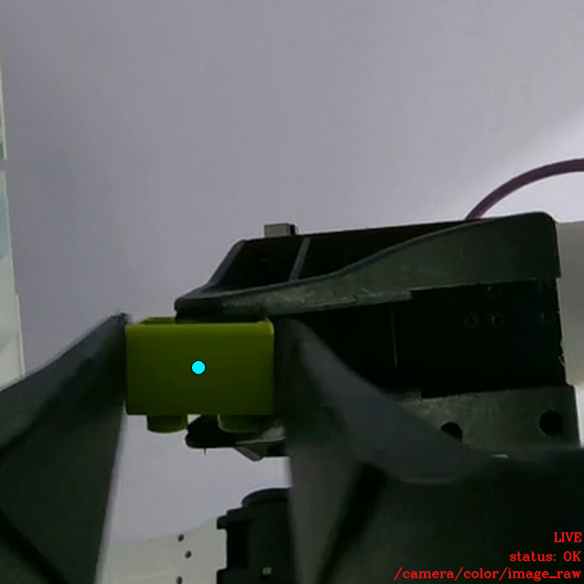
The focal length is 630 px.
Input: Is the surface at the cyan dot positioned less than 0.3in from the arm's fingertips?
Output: No.
